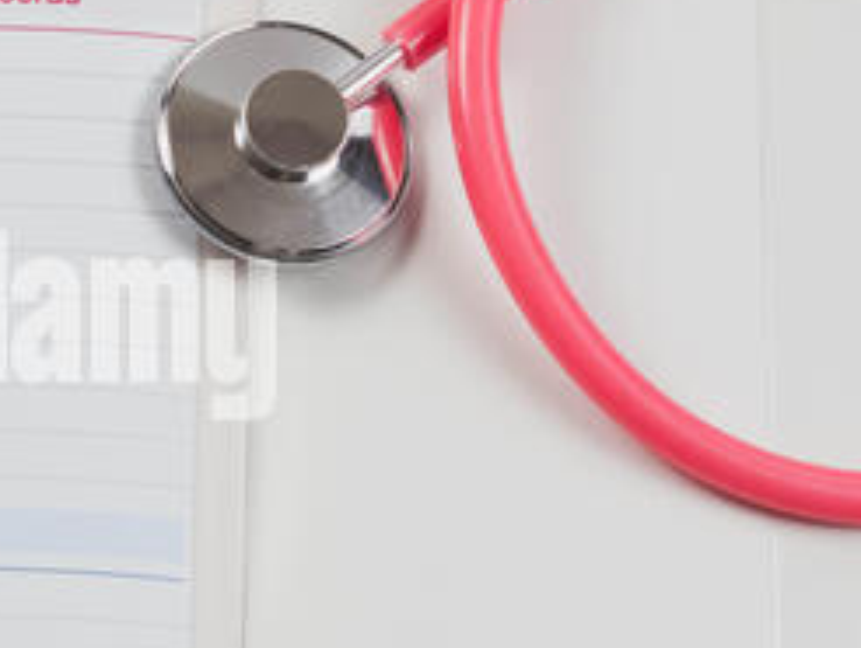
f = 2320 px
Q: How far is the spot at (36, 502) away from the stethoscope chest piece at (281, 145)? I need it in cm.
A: 7.3 centimeters
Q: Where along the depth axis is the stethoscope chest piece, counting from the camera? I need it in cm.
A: 39.2 centimeters
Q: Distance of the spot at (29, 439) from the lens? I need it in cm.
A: 38.7 centimeters
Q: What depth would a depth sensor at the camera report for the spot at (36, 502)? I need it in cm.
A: 38.5 centimeters
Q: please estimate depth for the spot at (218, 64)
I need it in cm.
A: 39.7 centimeters
